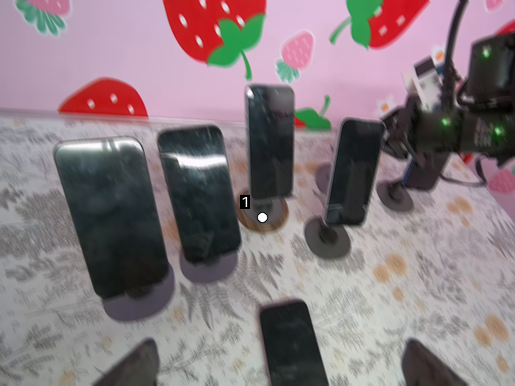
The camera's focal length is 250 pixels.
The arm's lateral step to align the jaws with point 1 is 1.1 inches left.
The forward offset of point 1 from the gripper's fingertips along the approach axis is 12.2 inches.
